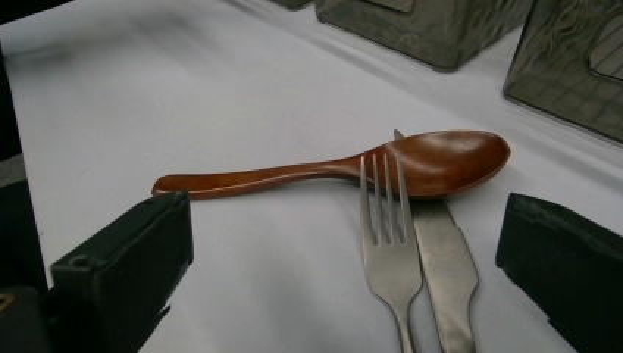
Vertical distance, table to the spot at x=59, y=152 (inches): 0.0
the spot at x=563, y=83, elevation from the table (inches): 0.8
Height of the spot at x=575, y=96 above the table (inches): 0.6
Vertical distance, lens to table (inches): 5.3
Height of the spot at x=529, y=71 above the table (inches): 0.8
